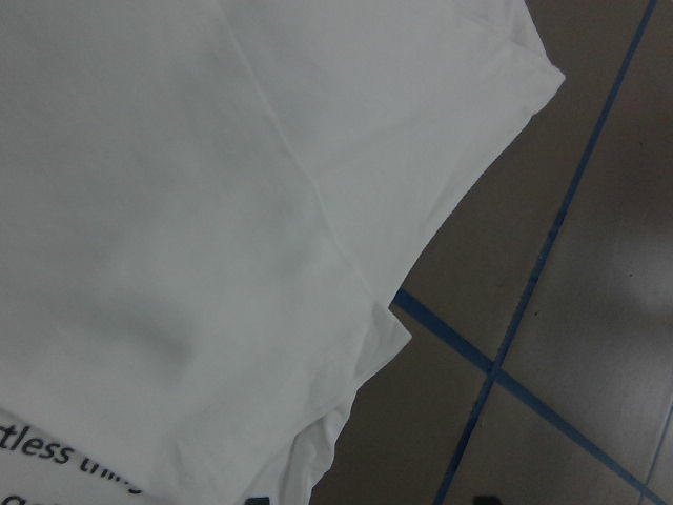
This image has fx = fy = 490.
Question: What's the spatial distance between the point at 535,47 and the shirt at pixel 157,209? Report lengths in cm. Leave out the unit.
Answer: 26.5

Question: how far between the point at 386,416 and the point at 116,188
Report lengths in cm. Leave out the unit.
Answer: 18.9

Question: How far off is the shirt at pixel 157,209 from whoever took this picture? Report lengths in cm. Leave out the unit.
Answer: 18.0

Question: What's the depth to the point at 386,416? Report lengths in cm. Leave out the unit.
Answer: 27.8

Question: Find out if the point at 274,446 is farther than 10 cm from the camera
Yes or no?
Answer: yes

